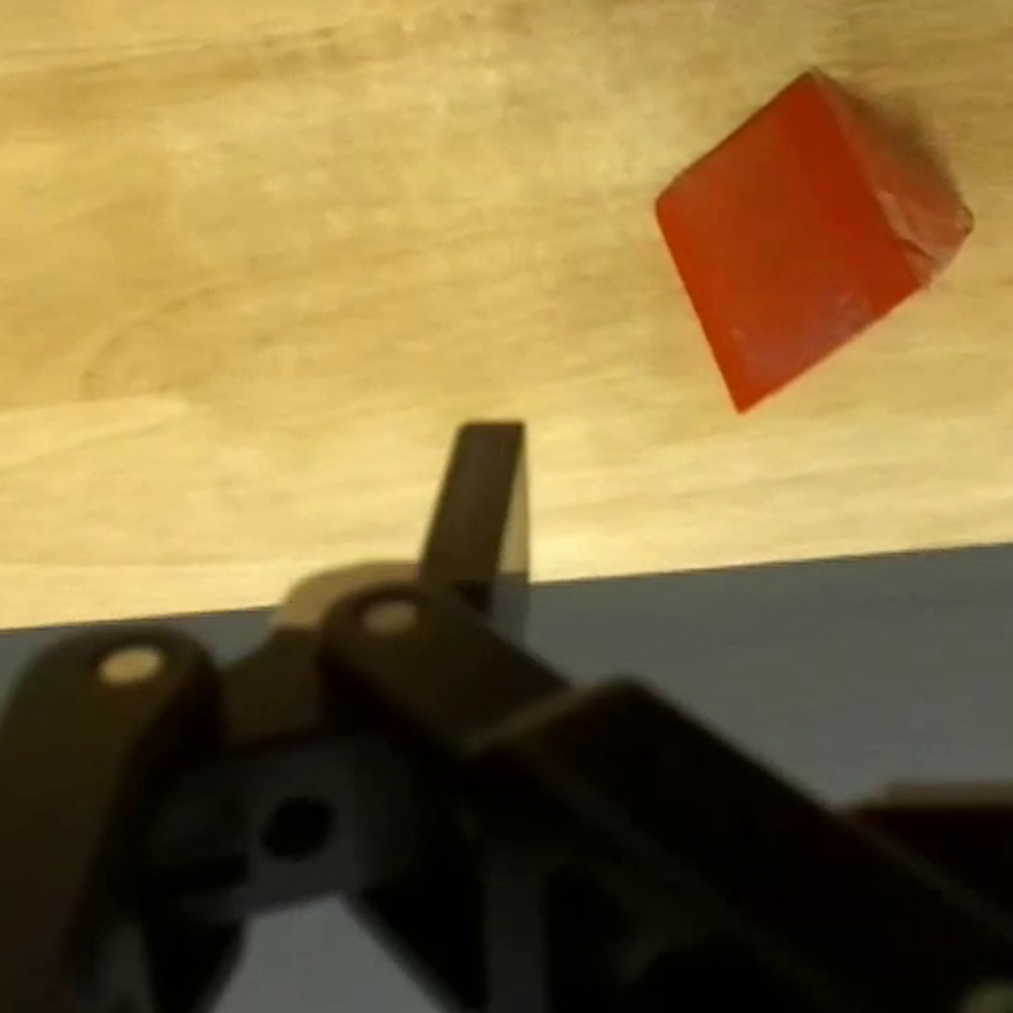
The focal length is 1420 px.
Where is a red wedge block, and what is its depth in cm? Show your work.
Position in the image: (787, 240)
Opposite edges: (695, 306), (914, 142)
Apparent size = √((914 - 695)² + (306 - 142)²) = 274 px
Physical size ≈ 4.9 cm
Depth = focal length · physical size / apparent size = 1420 · 4.9 / 274 = 25.4 cm
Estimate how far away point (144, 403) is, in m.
0.30
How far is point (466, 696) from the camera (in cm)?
10.2
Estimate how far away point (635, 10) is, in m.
0.24
